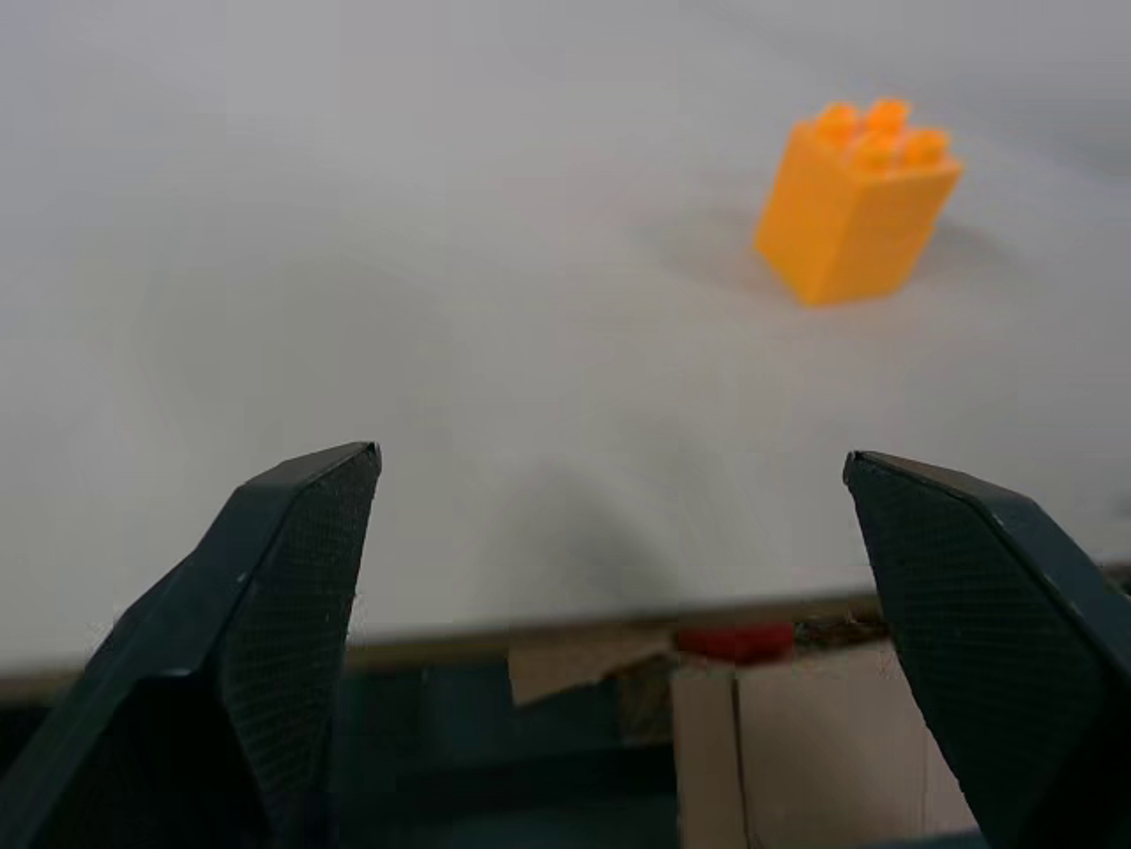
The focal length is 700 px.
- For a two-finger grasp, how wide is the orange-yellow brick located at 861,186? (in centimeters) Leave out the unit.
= 4.3
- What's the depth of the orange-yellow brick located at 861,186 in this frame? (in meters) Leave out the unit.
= 0.164
